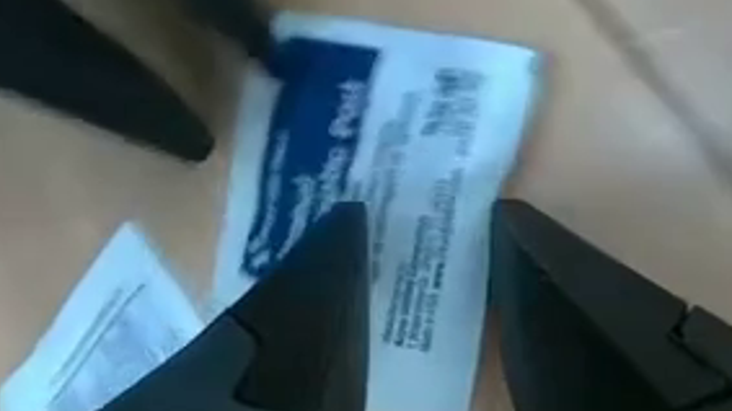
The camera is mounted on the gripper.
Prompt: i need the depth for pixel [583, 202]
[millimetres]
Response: about 102mm

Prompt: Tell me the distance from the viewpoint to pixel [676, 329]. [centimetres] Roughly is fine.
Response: about 8cm

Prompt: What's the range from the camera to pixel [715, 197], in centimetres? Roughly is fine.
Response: about 9cm

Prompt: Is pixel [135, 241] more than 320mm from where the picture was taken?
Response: no

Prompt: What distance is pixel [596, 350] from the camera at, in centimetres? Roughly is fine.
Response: about 8cm

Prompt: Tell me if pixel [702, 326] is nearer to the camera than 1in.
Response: no

